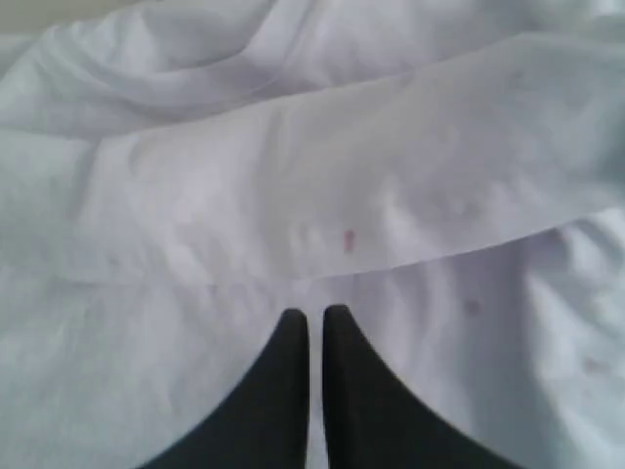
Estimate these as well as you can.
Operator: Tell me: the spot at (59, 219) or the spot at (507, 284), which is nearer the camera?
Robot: The spot at (507, 284).
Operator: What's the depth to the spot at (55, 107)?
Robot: 27.3 cm.
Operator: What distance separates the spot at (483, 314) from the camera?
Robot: 18.8 cm.
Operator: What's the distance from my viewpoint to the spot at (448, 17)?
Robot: 18.3 cm.
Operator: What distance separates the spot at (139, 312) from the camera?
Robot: 25.6 cm.
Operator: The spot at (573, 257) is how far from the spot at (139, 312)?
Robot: 20.6 cm.
